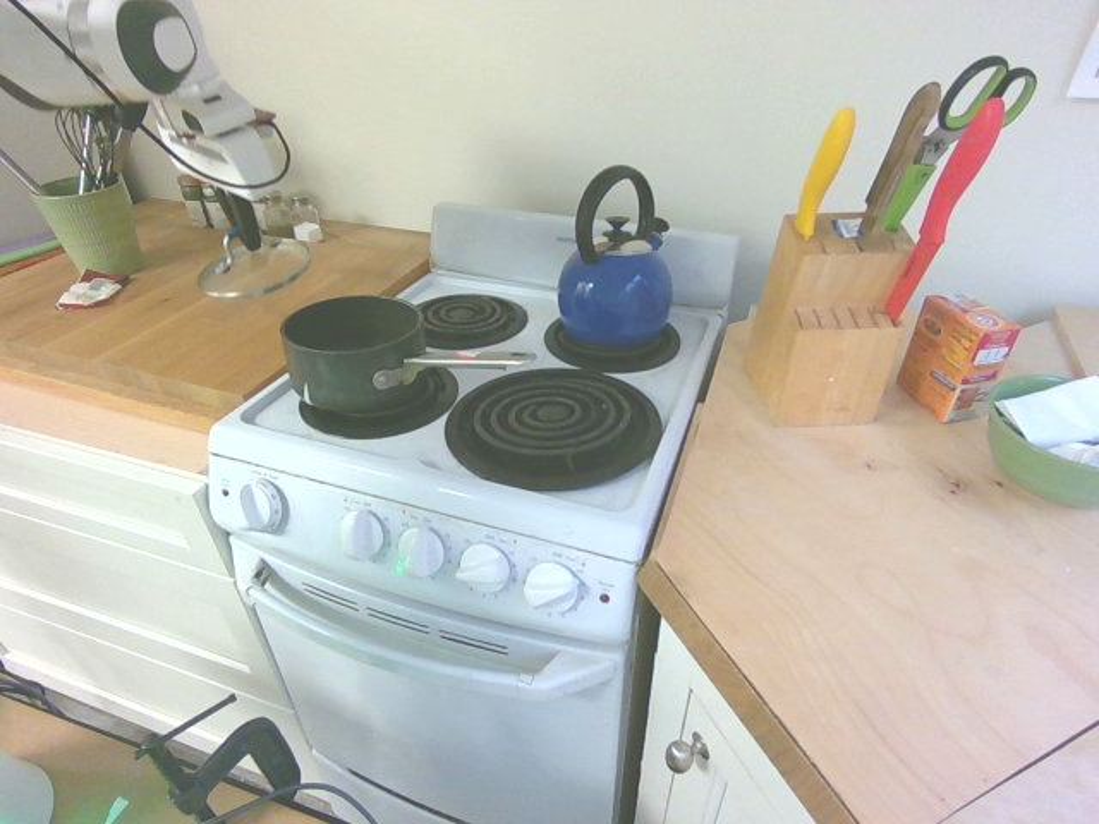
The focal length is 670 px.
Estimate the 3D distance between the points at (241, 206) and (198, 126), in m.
0.14
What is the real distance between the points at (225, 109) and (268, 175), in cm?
8.0
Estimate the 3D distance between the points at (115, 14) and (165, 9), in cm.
5.1
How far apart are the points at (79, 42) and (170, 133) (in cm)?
22.2
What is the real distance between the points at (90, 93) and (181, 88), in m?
0.10
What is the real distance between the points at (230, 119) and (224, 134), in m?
0.02
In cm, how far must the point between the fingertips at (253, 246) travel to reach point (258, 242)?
1.2
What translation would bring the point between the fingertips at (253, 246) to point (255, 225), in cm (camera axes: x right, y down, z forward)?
1.3, -2.2, -2.4
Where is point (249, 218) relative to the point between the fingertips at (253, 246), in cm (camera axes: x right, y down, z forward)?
1.1, -2.8, -3.5
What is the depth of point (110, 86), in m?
0.65
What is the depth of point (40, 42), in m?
0.63
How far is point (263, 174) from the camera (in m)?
0.79
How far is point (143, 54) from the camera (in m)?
0.64
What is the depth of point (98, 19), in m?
0.62
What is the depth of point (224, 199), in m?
0.86
